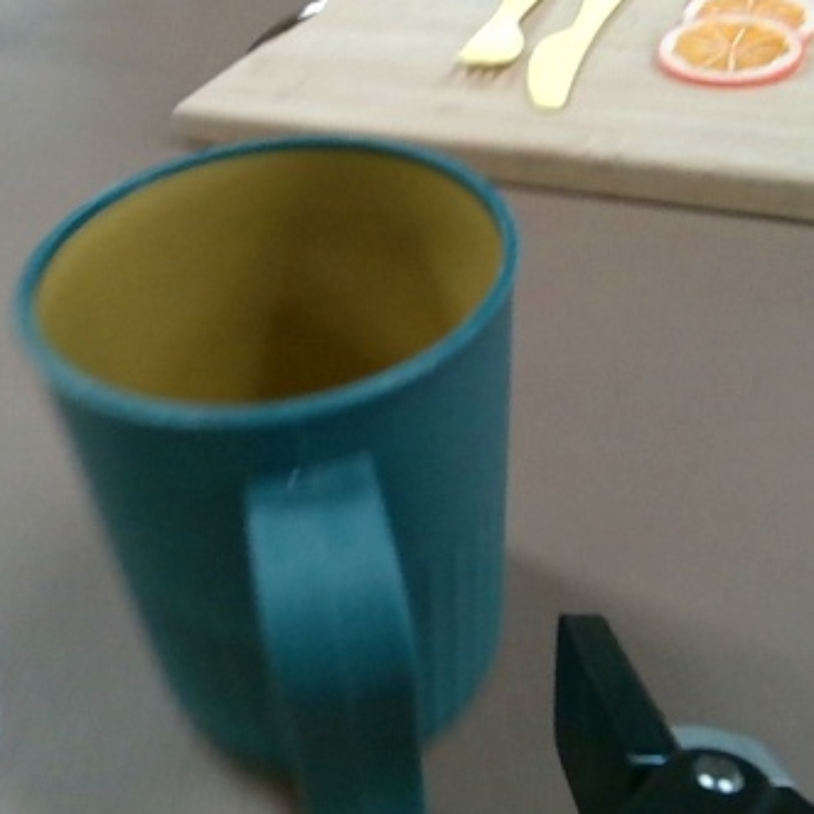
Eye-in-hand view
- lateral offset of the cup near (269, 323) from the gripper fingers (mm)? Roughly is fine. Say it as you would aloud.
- four millimetres to the left
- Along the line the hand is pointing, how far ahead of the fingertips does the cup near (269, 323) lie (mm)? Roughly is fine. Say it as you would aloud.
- forty-three millimetres
